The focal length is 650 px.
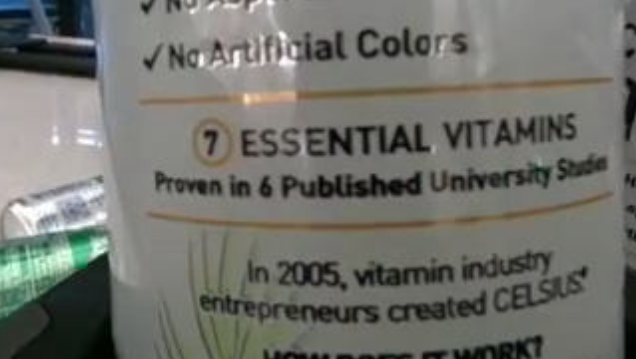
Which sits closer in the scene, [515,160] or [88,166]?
[515,160]

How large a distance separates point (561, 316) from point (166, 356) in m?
0.036

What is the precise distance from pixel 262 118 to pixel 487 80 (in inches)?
0.74

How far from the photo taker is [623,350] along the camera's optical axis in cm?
6.8

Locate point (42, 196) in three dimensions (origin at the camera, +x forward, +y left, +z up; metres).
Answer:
(0.325, 0.144, -0.009)

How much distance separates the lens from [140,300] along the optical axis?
0.063 meters

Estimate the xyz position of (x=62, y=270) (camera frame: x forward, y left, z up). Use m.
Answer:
(0.250, 0.102, -0.036)

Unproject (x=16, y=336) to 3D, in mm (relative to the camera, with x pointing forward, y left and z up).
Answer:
(64, 31, -16)

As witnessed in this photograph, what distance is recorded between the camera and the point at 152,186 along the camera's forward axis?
0.060 m

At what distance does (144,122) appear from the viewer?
0.196ft

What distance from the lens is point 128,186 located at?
0.063 m

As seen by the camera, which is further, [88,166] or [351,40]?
[88,166]

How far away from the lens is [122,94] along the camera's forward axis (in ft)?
0.203

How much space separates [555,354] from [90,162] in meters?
0.471

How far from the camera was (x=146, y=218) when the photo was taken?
0.061 metres

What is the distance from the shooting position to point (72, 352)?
62mm

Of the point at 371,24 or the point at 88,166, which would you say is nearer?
the point at 371,24

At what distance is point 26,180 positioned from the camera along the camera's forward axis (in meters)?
0.448

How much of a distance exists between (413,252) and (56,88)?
0.648 metres

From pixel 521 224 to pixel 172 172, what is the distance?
31 millimetres
